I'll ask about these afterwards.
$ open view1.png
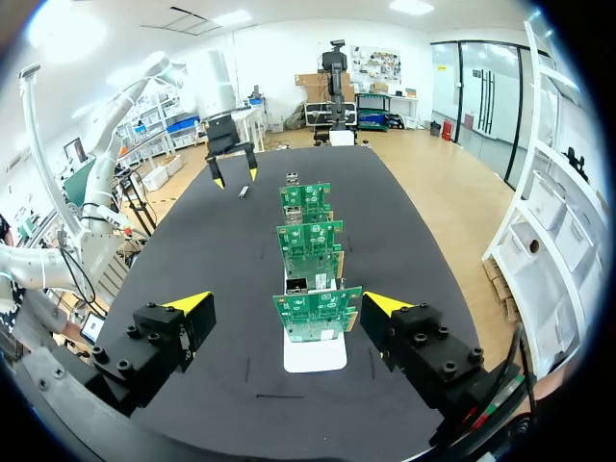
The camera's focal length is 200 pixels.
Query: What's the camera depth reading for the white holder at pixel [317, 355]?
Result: Roughly 21.6 centimeters from the viewpoint.
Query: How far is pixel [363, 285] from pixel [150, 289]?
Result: It comes to 40.2 centimeters.
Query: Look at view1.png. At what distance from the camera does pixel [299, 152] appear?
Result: Pixel [299, 152] sits about 73.4 centimeters away.
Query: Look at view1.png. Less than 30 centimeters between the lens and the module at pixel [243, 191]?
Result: nope
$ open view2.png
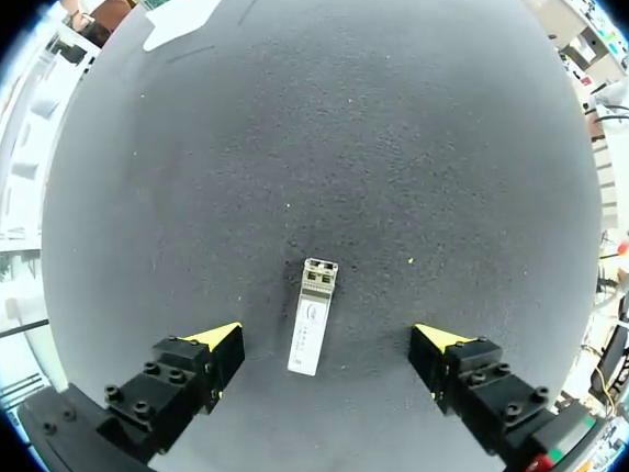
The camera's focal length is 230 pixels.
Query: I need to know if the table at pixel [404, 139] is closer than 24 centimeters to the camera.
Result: yep
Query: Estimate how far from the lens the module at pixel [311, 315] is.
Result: About 9.5 centimeters from the camera.
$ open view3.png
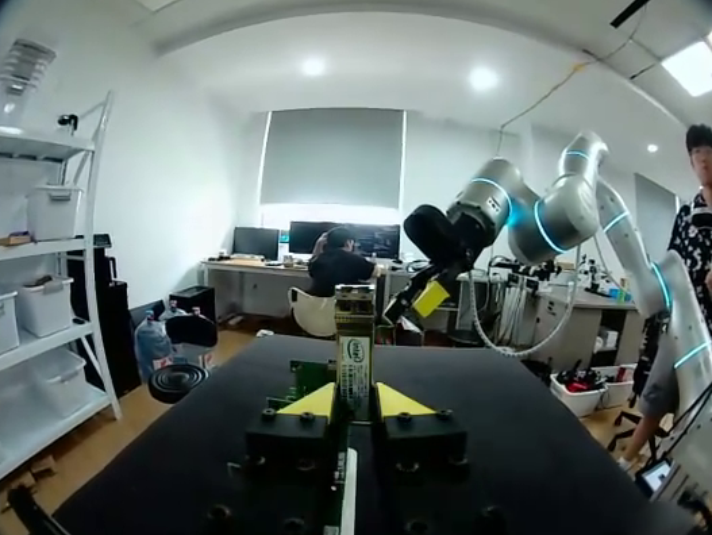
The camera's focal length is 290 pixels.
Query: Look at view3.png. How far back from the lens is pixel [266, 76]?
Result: Approximately 225.7 centimeters.
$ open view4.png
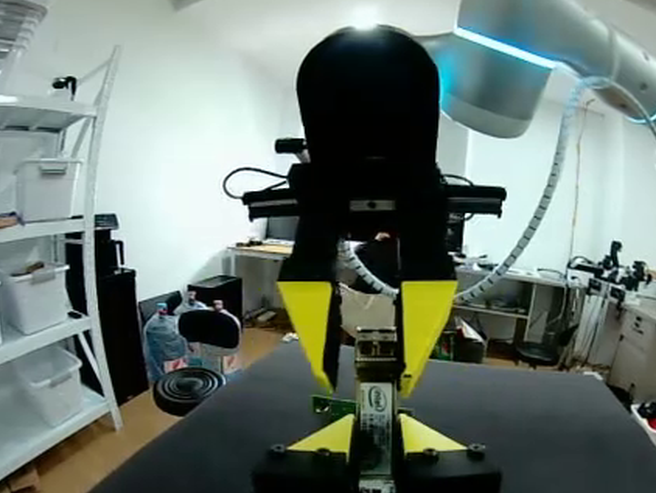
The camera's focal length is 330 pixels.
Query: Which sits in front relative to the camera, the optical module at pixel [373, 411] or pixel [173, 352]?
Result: the optical module at pixel [373, 411]
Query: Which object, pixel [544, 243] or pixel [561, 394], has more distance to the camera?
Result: My answer is pixel [544, 243].
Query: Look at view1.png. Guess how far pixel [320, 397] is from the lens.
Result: Maybe 17.5 centimeters.
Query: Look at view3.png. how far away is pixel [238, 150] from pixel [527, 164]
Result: 342.9 centimeters or so.
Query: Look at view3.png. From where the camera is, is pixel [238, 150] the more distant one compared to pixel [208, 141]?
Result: yep
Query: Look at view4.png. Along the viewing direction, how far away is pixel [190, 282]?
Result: About 245.7 centimeters.
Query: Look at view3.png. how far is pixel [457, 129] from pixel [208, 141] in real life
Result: It comes to 272.8 centimeters.
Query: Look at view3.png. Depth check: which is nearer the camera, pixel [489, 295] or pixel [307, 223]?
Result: Pixel [489, 295], I think.
